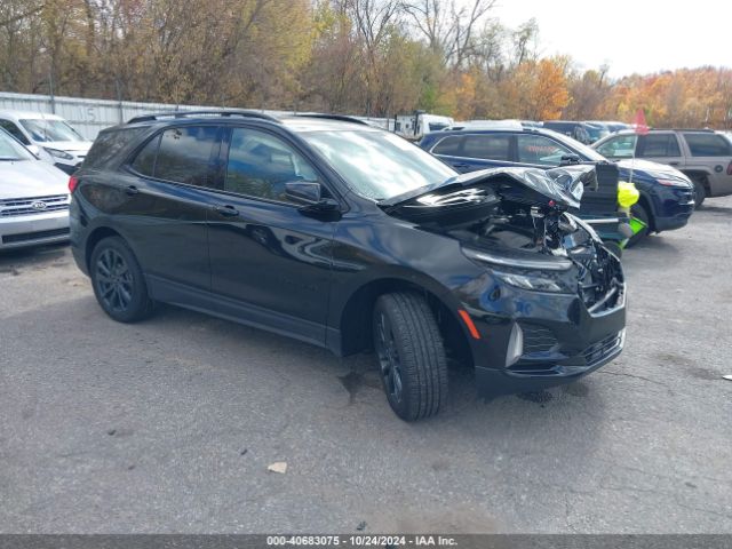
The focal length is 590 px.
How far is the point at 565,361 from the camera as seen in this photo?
10.9 ft

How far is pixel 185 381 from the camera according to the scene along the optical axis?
4.12 meters

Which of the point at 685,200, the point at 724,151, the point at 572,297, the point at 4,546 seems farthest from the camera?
the point at 724,151

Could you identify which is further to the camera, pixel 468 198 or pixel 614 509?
pixel 468 198

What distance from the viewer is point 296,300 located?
396 cm

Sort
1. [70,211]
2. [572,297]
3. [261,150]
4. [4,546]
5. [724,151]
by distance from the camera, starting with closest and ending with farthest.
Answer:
1. [4,546]
2. [572,297]
3. [261,150]
4. [70,211]
5. [724,151]

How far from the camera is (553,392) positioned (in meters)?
3.98

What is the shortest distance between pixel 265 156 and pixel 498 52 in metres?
58.9

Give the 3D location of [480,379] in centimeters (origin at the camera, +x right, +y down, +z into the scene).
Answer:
(64, 59, 330)

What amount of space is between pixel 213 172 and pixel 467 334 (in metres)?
2.34

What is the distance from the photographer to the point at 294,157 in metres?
4.04

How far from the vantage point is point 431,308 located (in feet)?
11.7

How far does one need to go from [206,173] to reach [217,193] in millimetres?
244

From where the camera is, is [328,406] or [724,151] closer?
[328,406]

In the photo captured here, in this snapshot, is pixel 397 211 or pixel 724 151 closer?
pixel 397 211

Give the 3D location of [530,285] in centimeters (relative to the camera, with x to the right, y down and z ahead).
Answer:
(89, 6, 322)

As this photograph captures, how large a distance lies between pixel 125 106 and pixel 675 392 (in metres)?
20.2

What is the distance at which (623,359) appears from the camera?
4582 millimetres

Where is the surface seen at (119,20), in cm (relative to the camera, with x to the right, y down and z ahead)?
(-922, -952, 2212)

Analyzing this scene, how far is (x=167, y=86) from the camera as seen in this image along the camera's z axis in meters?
24.8

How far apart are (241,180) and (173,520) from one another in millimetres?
2385

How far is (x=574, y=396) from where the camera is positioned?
3.94 m

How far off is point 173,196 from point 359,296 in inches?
74.1
